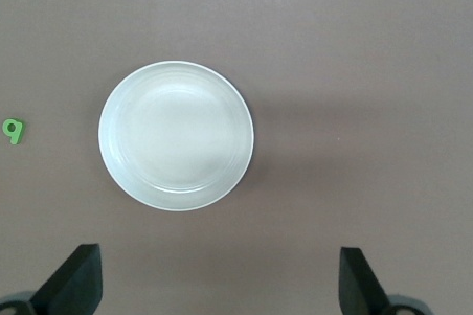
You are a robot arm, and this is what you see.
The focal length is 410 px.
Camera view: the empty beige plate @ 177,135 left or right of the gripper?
Left
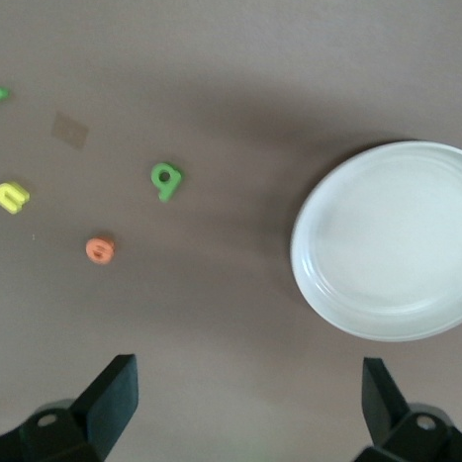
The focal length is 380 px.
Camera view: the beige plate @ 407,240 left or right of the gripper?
Right
